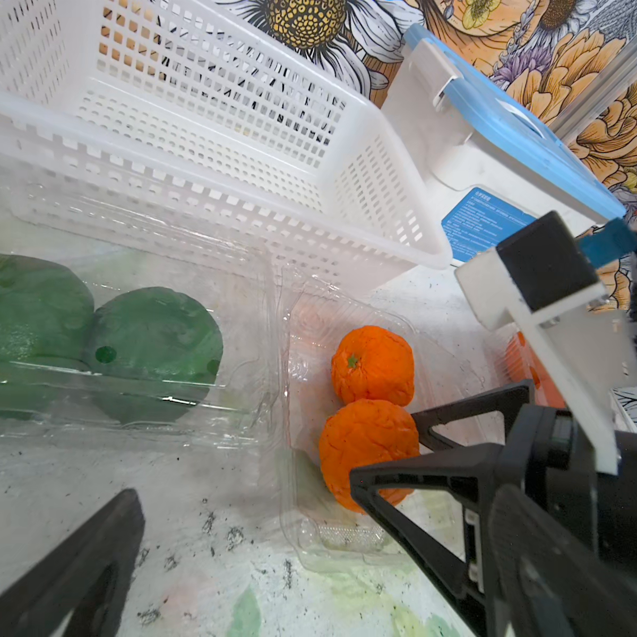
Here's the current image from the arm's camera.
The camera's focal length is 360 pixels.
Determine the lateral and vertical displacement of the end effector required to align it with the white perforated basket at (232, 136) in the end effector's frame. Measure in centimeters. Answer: Left: 10cm; up: 7cm.
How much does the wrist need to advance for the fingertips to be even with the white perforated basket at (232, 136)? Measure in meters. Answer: Roughly 0.39m.
